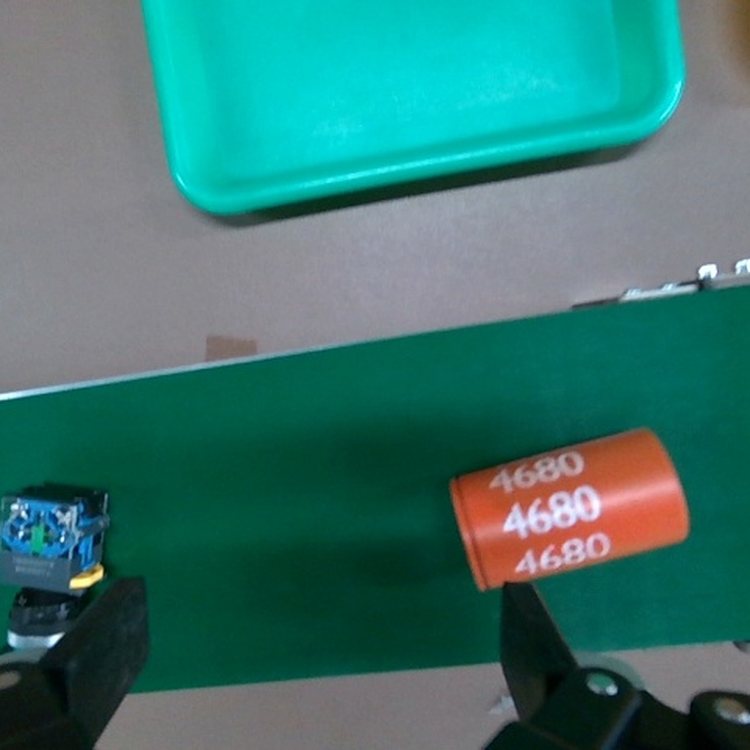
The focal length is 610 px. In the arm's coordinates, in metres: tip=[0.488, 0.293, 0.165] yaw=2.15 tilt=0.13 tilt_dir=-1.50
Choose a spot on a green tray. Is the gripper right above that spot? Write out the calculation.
Green tray: pixel (294, 100)
Spot straight below the gripper: (368, 501)
Error right in the image ≈ -0.042 m
Error up in the image ≈ 0.198 m
Image right, in the arm's axes = (cos(yaw), sin(yaw)) = (cos(2.15), sin(2.15)) = (-0.547, 0.837)
Image up, in the arm's axes = (-sin(yaw), cos(yaw)) = (-0.837, -0.547)
Move = error right × image right + error up × image up = -0.042 × (-0.547, 0.837) + 0.198 × (-0.837, -0.547) = (-0.143, -0.143) m
Target = tip + move = (0.488, 0.293) + (-0.143, -0.143) = (0.345, 0.150) m
Distance to move = √((-0.143)² + (-0.143)²) = 0.202 m
Lined up (within 0.02 m)? 0.202 ≥ 0.02, so no
